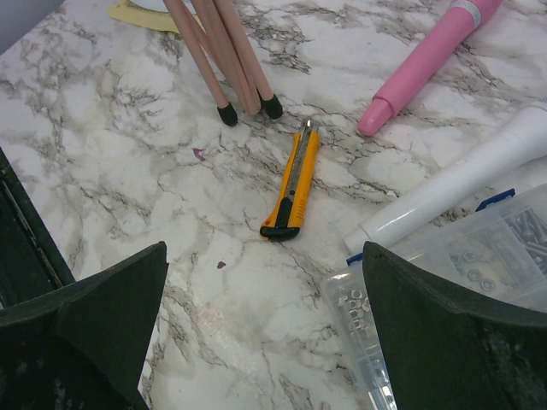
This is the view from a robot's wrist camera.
A string stretched from the spot at (273,101) to the spot at (185,214) would measure 0.163 m.
The z-distance from the camera to the spot at (273,101) is 0.371 m.
The distance separating the spot at (173,303) and the spot at (381,356) is roughly 0.209 m.
